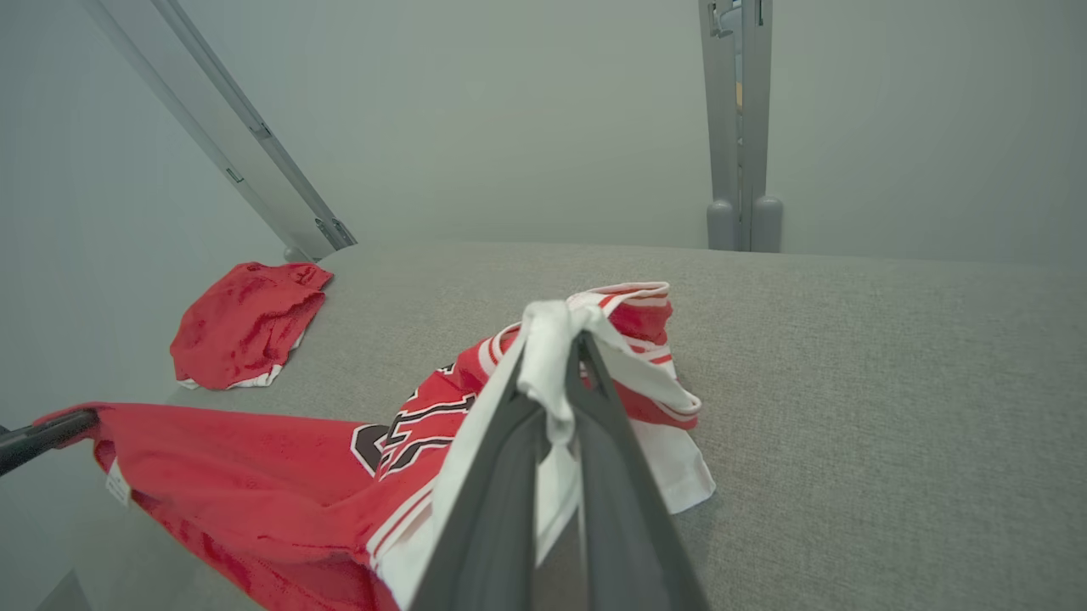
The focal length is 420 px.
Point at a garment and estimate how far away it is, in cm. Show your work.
Location: (247, 319)
Endpoints: (208, 387), (277, 266)
Apparent size = √((277 - 208)² + (387 - 266)²) = 139 px
Actual size ≈ 16.5 cm
Depth = focal length × actual size / apparent size = 420 × 16.5 / 139 = 49.9 cm
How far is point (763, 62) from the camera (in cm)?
49.2
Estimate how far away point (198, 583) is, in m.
0.306
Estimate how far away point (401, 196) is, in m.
0.949
